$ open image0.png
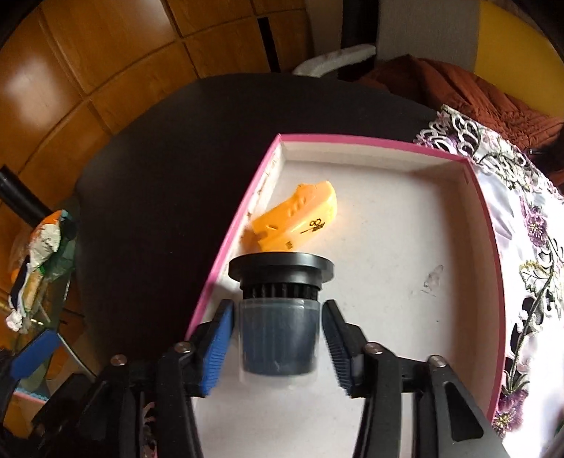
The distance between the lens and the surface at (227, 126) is 312 mm.
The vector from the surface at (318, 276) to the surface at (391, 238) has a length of 83 mm.
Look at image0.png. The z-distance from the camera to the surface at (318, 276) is 107 mm.
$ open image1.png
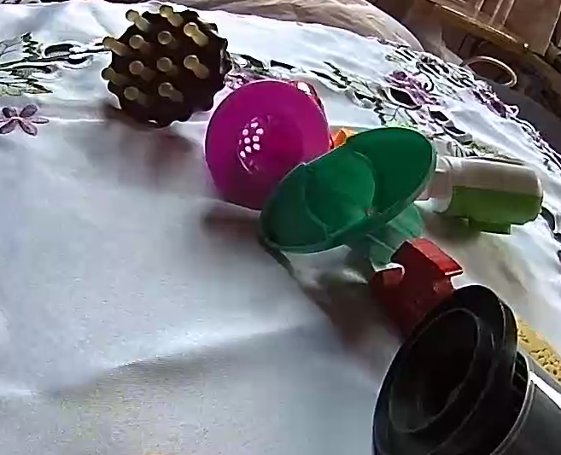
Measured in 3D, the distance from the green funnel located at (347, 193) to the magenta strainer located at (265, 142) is 50 mm.
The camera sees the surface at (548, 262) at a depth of 323 mm.
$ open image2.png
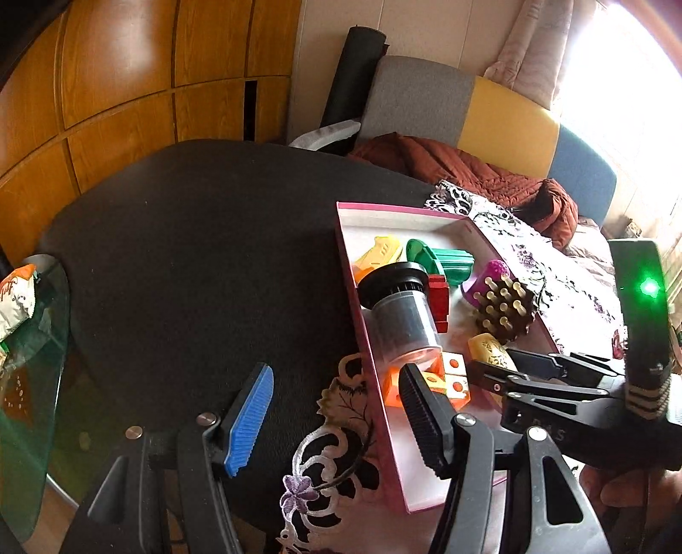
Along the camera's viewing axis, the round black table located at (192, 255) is 255 mm out.
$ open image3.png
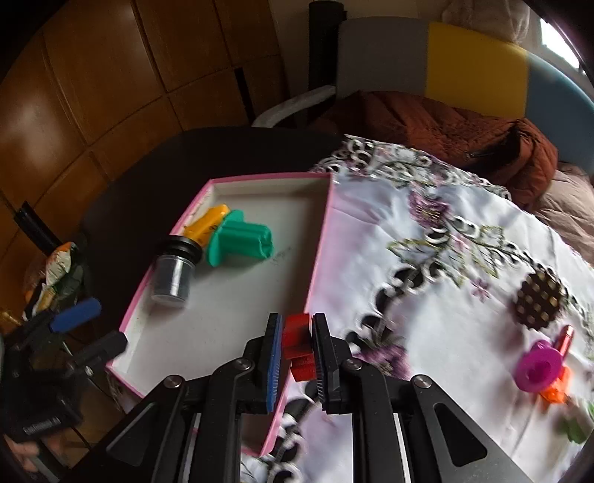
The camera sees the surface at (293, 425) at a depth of 151 mm.
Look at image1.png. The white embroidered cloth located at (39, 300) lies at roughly 151 mm from the camera.
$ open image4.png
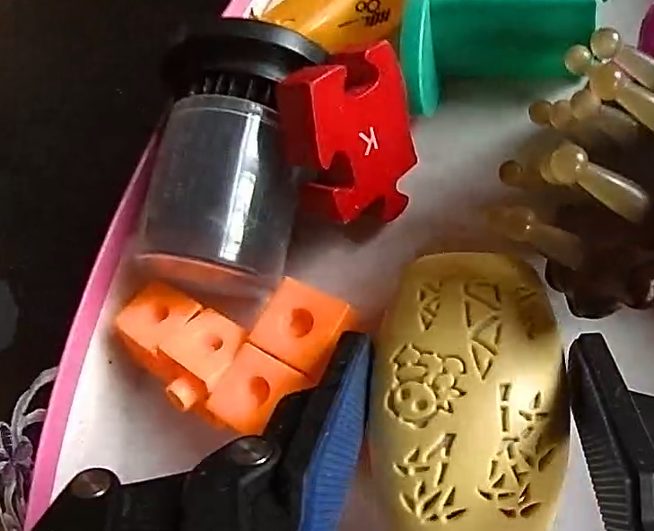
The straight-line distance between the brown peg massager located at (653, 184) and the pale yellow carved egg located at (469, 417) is 57 mm.
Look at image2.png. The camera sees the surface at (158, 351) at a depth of 178 mm.
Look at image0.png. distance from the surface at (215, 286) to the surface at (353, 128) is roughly 238 mm
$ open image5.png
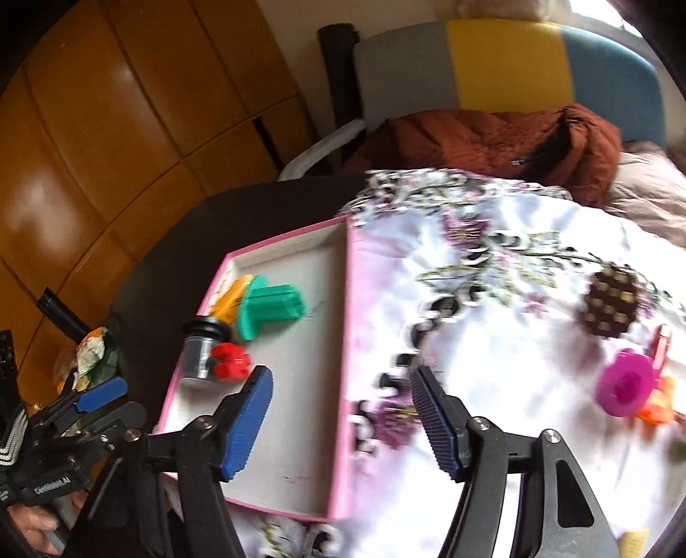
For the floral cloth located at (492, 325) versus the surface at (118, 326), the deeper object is the surface at (118, 326).
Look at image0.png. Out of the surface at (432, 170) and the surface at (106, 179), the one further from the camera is the surface at (106, 179).
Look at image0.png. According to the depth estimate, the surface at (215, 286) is 136 mm from the camera.
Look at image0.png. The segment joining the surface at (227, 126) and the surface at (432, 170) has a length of 281 mm.
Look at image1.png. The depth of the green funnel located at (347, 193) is 201 mm.
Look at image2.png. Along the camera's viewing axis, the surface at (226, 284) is 234 mm out.
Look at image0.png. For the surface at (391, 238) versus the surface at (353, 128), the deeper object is the surface at (353, 128).
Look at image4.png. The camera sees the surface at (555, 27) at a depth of 138 mm.
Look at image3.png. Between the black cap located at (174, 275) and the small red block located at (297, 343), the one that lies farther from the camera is the black cap.
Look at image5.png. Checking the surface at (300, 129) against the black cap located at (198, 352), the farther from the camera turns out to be the surface at (300, 129).
